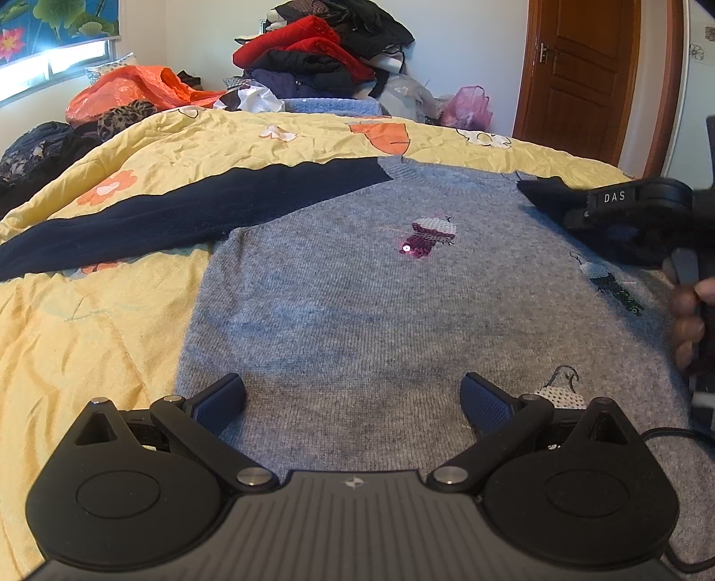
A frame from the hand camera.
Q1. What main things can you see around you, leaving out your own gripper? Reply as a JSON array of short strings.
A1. ["grey sweater with dark sleeves", "yellow flowered bedspread", "pile of clothes", "orange plastic bag", "pink plastic bag", "brown door", "window", "second gripper marked DAS", "black cable"]

Q2. How far off is the grey sweater near (357, 313) from whoever took this picture (centimeters)? Don't use digits.
A2. Eighteen centimetres.

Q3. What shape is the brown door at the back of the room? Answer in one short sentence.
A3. The door is a tall rectangle.

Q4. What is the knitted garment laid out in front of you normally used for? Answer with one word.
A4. Wearing

Q5. Tell me if the yellow flowered bedspread near (111, 349) is beyond 27 centimetres from the camera. Reply YES or NO.
A5. NO.

